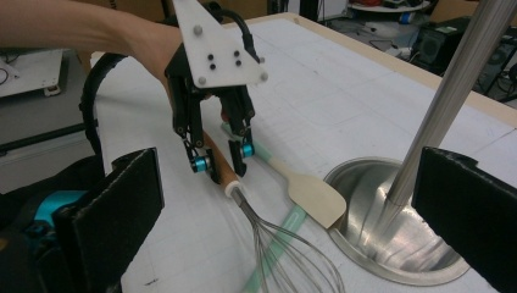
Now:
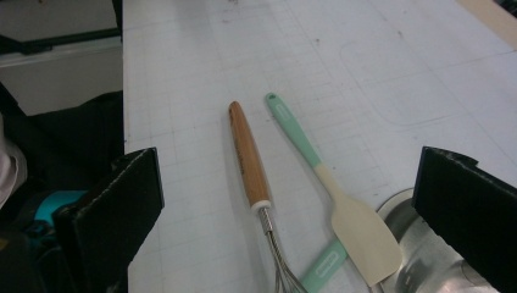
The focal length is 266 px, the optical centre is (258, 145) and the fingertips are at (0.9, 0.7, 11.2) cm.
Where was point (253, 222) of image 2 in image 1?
[228, 207]
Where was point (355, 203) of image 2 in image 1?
[305, 177]
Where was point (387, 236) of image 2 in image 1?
[333, 193]
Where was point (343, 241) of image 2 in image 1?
[300, 204]
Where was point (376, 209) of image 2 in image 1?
[322, 179]
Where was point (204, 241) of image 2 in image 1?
[188, 229]
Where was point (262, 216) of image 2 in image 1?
[235, 194]
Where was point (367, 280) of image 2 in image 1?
[324, 224]
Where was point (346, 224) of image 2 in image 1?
[300, 191]
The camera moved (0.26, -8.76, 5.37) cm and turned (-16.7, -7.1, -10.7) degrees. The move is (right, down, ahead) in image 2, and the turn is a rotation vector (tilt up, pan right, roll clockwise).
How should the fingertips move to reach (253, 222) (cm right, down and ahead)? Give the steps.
Match in image 1: (228, 207)
Lens distortion: small
With the camera's turn undone = (228, 207) rotated by (16.7, 7.1, 10.7) degrees = (258, 125)
Disparity in y = 125 - 222 = -97 px
Pixels from centre = 125 - 145 = -20 px
Depth = (focal length × move down - pixels from centre × move ahead) / disparity = (266 × (-8.76) - (-20) × 5.37) / (-97) = (-2330.16 - (-107.4)) / (-97) = -2222.76 / (-97) = 22.9 cm
Right of the camera = (x - centre x) × depth / focal length = (253 - 258) × 22.9 / 266 = -0.4 cm
Down from the camera = (y - centre y) × depth / focal length = (222 - 145) × 22.9 / 266 = 6.6 cm
From the fingertips = (right, down, depth) - fingertips = (-0.4, 6.6, 22.9) - (0.9, 0.7, 11.2) = (-1.3, 5.9, 11.7) cm
Between the fingers? no
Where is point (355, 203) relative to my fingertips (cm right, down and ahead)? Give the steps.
Match in image 1: (305, 177)
Lens distortion: small
With the camera's turn undone = (305, 177) rotated by (16.7, 7.1, 10.7) degrees = (340, 111)
Disparity in y = 111 - 203 = -92 px
Pixels from centre = 111 - 145 = -34 px
Depth = (focal length × move down - pixels from centre × move ahead) / disparity = (266 × (-8.76) - (-34) × 5.37) / (-92) = (-2330.16 - (-182.58)) / (-92) = -2147.58 / (-92) = 23.3 cm
Right of the camera = (x - centre x) × depth / focal length = (355 - 258) × 23.3 / 266 = 8.5 cm
Down from the camera = (y - centre y) × depth / focal length = (203 - 145) × 23.3 / 266 = 5.1 cm
From the fingertips = (right, down, depth) - fingertips = (8.5, 5.1, 23.3) - (0.9, 0.7, 11.2) = (7.6, 4.4, 12.1) cm
Between the fingers? no
